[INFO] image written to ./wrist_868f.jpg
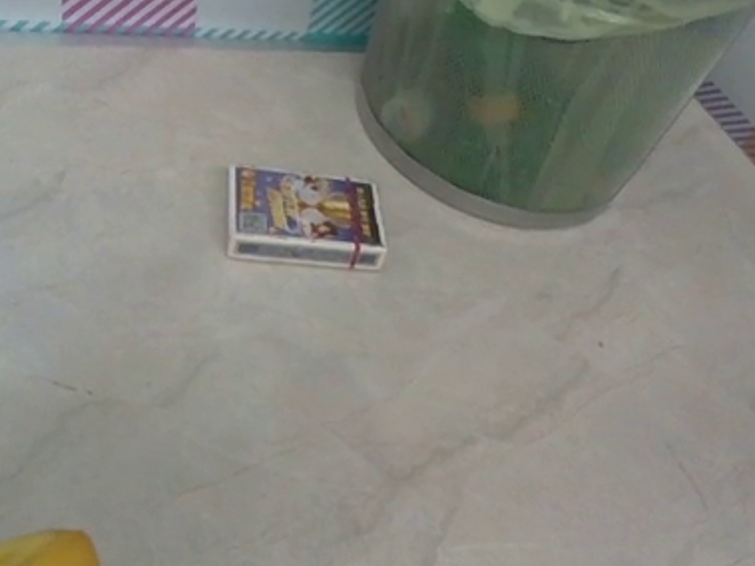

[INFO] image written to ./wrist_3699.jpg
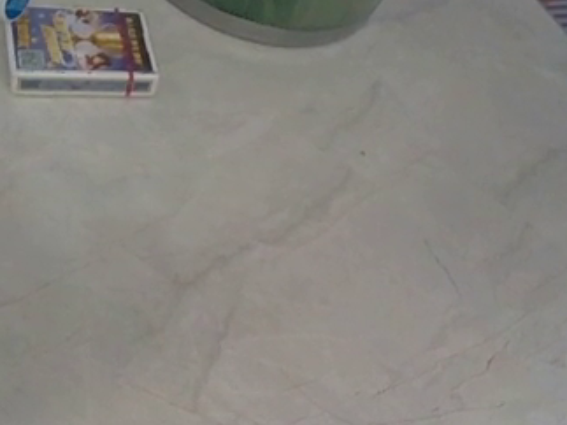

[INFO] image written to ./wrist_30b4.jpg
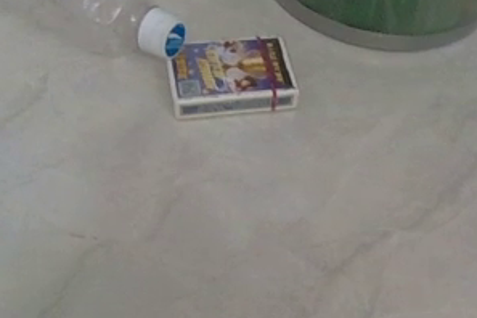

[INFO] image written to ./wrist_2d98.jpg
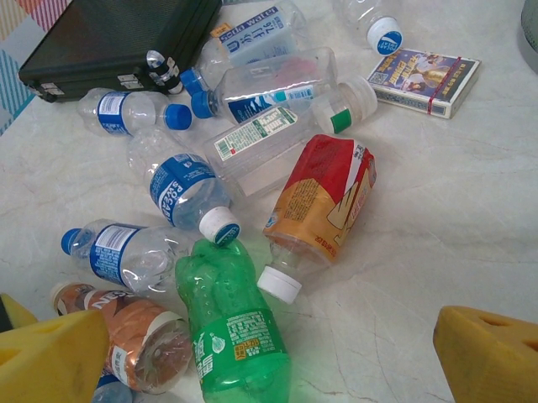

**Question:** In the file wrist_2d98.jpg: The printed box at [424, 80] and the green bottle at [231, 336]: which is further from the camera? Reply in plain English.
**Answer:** It's the printed box.

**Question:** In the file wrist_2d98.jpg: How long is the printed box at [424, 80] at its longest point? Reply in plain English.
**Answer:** My estimate is 0.090 m.

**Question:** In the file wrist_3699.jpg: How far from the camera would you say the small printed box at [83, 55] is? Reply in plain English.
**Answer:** Around 0.416 m.

